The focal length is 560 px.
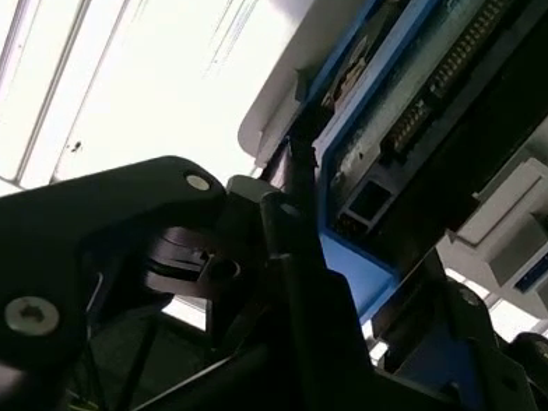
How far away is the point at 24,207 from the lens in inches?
3.41

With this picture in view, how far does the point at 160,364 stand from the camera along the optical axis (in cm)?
139.7

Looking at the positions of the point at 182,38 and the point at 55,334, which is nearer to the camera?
the point at 55,334

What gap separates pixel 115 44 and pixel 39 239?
7.78 inches

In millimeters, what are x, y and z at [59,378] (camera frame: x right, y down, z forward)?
(-26, 21, 67)

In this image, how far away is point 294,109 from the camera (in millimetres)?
222

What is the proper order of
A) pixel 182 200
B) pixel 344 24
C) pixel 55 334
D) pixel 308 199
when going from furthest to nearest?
pixel 344 24, pixel 308 199, pixel 182 200, pixel 55 334

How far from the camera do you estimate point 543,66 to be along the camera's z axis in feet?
0.348

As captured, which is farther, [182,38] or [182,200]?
[182,38]

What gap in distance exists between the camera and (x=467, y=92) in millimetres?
113

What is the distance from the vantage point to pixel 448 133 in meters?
0.116

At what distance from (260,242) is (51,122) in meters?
0.203

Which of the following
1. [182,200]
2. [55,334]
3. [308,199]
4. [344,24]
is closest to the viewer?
[55,334]

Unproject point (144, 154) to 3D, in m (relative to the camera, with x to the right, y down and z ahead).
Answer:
(-0.065, -0.025, 0.285)

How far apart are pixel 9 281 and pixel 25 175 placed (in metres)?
0.243

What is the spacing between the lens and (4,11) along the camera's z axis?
25.6 centimetres

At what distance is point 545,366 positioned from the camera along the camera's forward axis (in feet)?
0.365

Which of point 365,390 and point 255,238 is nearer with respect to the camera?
point 365,390

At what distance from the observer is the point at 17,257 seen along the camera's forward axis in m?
0.077

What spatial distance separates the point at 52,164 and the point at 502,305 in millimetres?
260

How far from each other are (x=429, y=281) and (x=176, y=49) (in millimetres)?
176

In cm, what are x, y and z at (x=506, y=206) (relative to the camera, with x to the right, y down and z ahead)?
(11.4, 0.0, 26.4)

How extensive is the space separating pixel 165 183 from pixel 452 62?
0.063 meters
